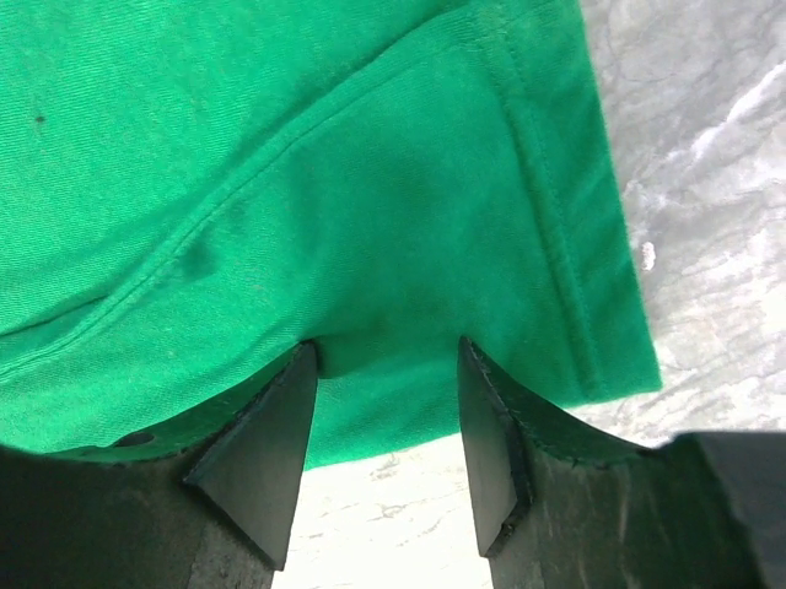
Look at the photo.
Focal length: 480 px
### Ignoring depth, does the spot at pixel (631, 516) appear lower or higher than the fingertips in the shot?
Lower

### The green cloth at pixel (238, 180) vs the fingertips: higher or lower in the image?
Higher

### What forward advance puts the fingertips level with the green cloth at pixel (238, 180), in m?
About 0.020 metres

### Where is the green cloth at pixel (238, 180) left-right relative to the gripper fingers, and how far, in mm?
Left 37 millimetres

